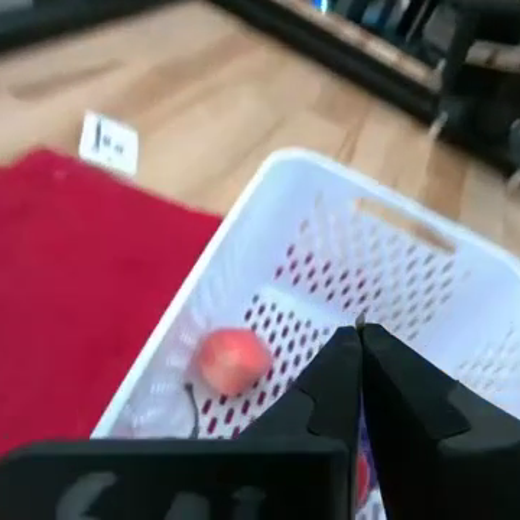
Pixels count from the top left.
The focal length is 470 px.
From where the picture was taken, the small red fruit located at (233, 358) is about 21 cm away.
The real width of the small red fruit located at (233, 358) is roughly 3 cm.
